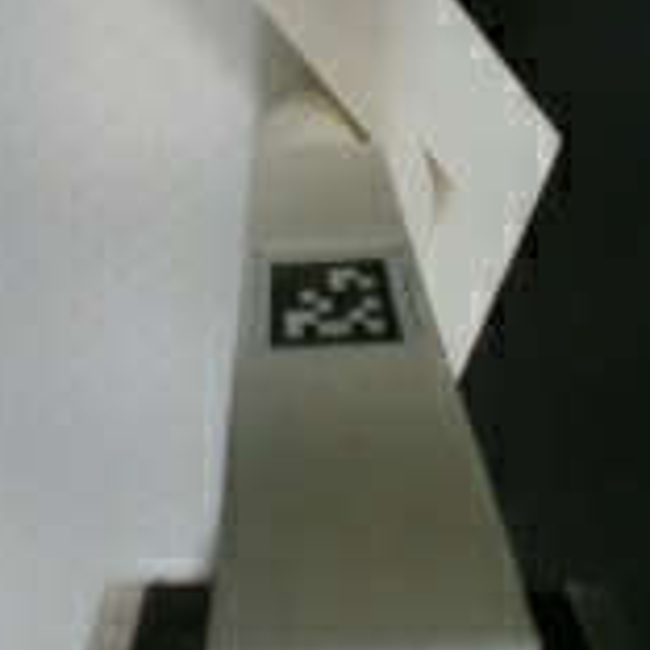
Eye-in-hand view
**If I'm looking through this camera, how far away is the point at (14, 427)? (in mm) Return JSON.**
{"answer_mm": 199}

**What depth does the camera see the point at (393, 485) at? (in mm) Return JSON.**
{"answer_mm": 78}

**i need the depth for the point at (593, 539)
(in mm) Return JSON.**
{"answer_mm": 230}

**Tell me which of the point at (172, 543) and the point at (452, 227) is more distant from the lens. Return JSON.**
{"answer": "point at (172, 543)"}

